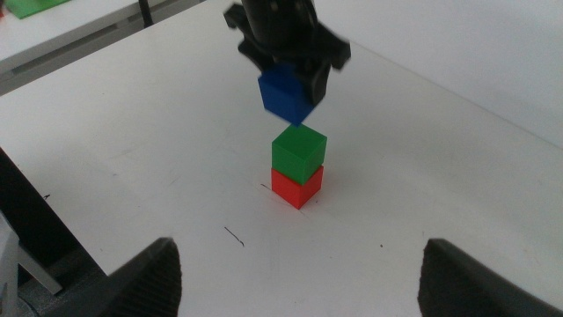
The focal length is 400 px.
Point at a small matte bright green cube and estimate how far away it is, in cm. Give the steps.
Position in the image: (300, 144)
Edges: (286, 175), (309, 128)
Size in pixels = sqrt((309 - 286)^2 + (175 - 128)^2) = 52 px
Physical size: about 6.8 cm
Distance from the camera = focal length * physical size / size in pixels = 400 * 6.8 / 52 = 52.3 cm
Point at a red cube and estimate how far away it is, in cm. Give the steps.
Position in the image: (296, 193)
Edges: (273, 189), (320, 186)
Size in pixels = sqrt((320 - 273)^2 + (189 - 186)^2) = 47 px
Physical size: about 6.6 cm
Distance from the camera = focal length * physical size / size in pixels = 400 * 6.6 / 47 = 56.2 cm
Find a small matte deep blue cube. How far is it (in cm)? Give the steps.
Position in the image: (284, 99)
Edges: (269, 68), (298, 125)
Size in pixels = sqrt((298 - 269)^2 + (125 - 68)^2) = 64 px
Physical size: about 6.6 cm
Distance from the camera = focal length * physical size / size in pixels = 400 * 6.6 / 64 = 41.2 cm
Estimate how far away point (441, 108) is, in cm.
68.3
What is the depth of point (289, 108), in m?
0.405
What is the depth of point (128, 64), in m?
0.744
